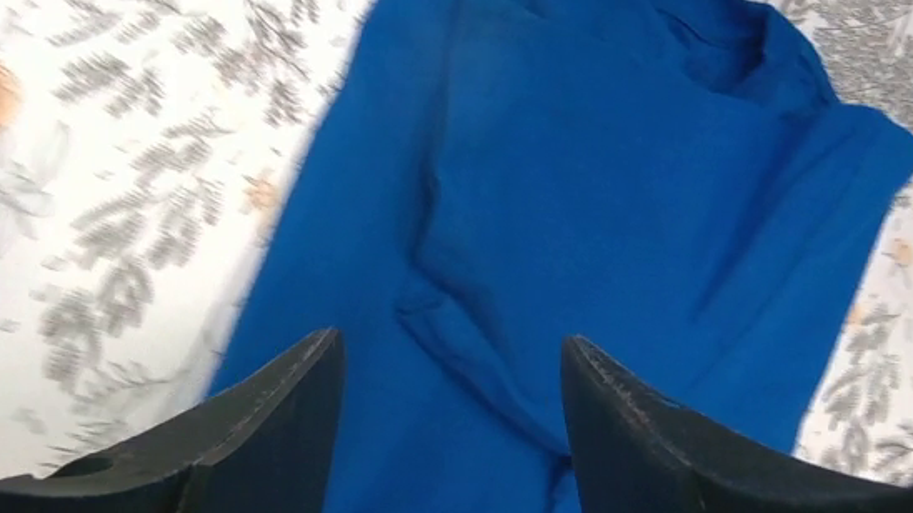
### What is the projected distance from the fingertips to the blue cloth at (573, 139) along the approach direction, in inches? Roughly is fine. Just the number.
5

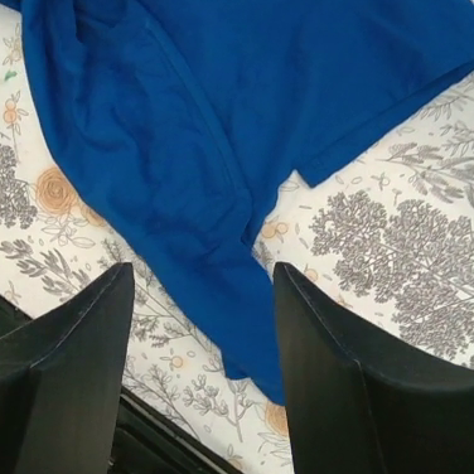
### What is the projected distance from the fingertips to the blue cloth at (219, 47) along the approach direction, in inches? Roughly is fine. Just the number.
9

